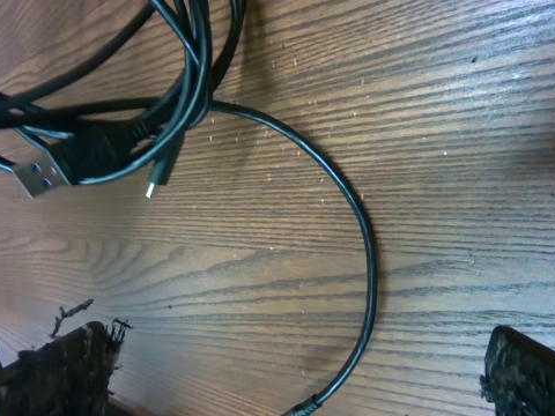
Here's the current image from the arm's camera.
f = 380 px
Of point (167, 139) and point (44, 45), the one in front from the camera's view is point (167, 139).
Point (409, 95) has a depth from the camera of 14.7 centimeters.
The segment joining point (71, 340) and point (409, 95) has a length of 13.8 centimeters.
Comparing point (71, 340) with point (319, 120), the nearer to the camera is point (71, 340).
In this image, the depth of point (412, 218) is roughly 16.2 centimeters.
The distance between the lens and point (387, 223) is 17.0 centimeters.
distance from point (319, 120) to point (412, 218) is roughly 6.2 centimeters
Point (387, 223) and point (167, 139) are 10.7 centimeters apart.
